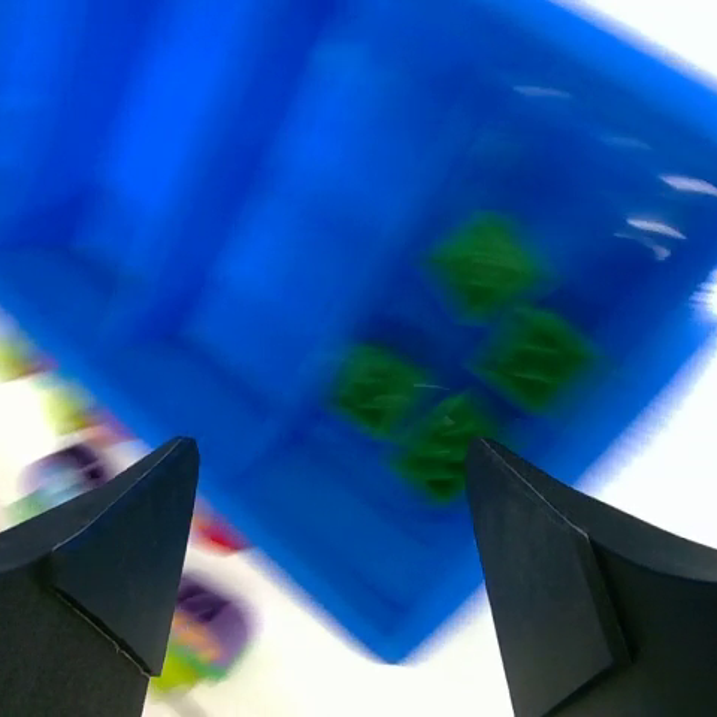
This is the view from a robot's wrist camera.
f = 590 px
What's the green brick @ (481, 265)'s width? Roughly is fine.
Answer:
3 centimeters
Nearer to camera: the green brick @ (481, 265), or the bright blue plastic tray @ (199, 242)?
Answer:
the green brick
